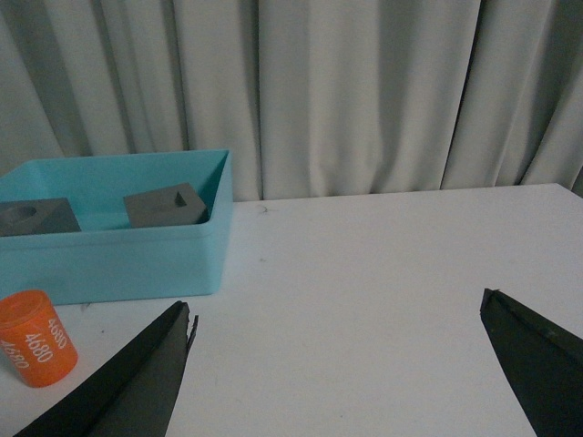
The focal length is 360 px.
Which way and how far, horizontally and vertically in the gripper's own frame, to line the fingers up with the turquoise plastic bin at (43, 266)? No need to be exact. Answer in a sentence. In gripper coordinates, pointing the fingers straight at the turquoise plastic bin at (43, 266) calls for a shift of 28 centimeters left and 17 centimeters down.
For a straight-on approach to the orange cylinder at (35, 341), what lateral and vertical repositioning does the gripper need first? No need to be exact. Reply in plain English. 23 centimeters left and 17 centimeters down to line up with the orange cylinder at (35, 341).
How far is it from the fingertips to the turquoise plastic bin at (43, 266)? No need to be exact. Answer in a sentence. I'd put it at 40 centimeters.
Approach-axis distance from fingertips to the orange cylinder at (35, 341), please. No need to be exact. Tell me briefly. Roughly 14 centimeters ahead of the tips.
